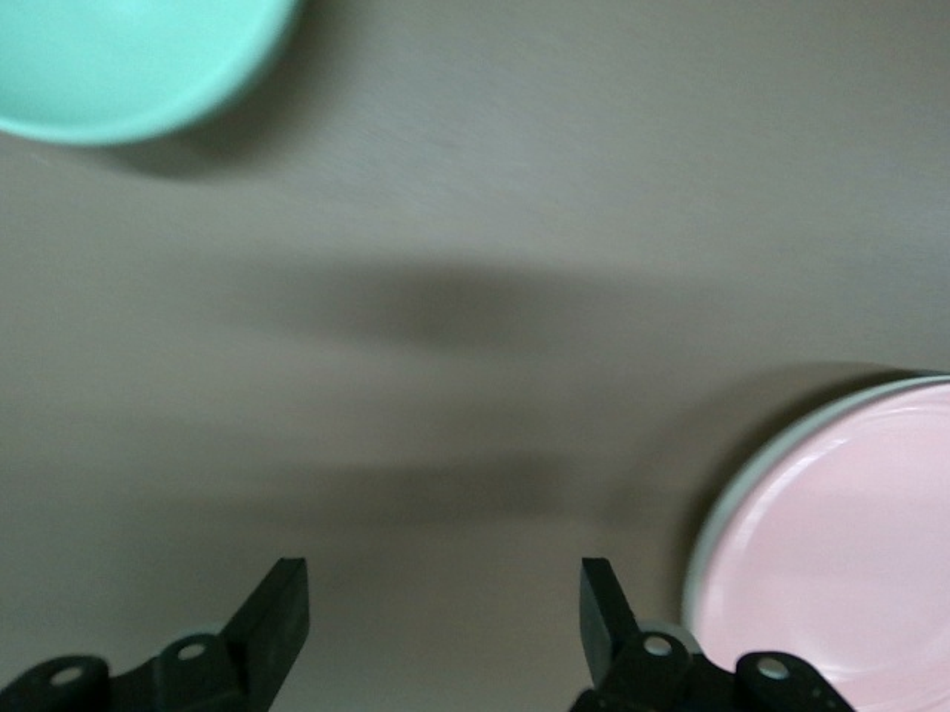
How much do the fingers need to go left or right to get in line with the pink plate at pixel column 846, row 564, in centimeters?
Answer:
right: 18.4 cm
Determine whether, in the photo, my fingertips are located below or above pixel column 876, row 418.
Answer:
below
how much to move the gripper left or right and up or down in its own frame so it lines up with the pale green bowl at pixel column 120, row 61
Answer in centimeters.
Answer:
left: 11.0 cm / up: 16.0 cm
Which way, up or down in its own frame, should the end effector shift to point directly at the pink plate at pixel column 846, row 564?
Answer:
down
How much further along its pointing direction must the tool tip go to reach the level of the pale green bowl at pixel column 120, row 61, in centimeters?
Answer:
4.0 cm
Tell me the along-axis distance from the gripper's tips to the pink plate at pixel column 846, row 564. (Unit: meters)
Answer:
0.103 m
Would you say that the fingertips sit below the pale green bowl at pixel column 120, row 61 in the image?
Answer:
yes
